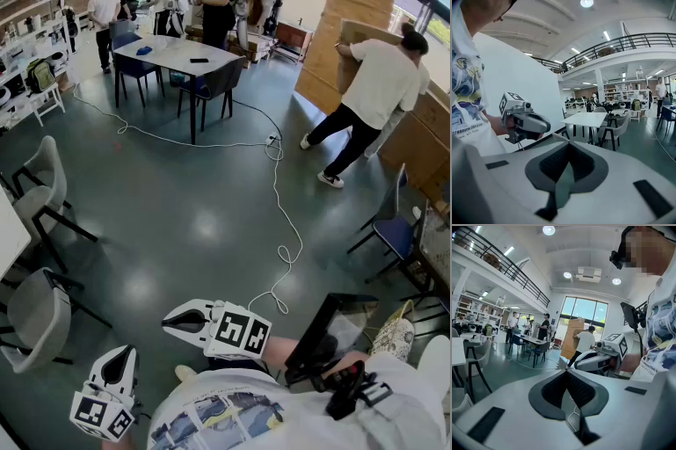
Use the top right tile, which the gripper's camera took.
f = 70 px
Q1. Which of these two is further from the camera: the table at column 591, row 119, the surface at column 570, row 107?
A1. The surface at column 570, row 107.

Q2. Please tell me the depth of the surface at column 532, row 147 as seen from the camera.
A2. About 1.74m.

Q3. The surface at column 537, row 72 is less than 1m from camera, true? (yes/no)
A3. No.

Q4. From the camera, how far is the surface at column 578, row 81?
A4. About 5.32m.

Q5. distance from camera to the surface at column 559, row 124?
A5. About 2.44m.

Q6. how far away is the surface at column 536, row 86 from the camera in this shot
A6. About 1.78m.

